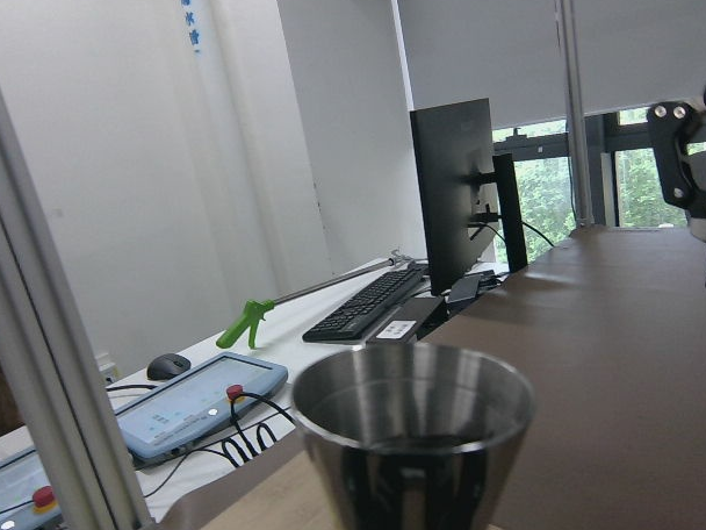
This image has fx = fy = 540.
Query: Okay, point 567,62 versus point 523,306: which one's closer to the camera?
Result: point 523,306
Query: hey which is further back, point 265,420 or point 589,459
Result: point 265,420
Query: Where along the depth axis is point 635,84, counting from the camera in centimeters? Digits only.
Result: 219.2
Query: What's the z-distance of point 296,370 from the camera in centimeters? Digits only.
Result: 106.6
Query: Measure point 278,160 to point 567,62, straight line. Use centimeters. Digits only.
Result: 150.6
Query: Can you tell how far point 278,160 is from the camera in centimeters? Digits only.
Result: 248.2
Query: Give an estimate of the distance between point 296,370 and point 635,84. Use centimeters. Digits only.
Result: 193.7
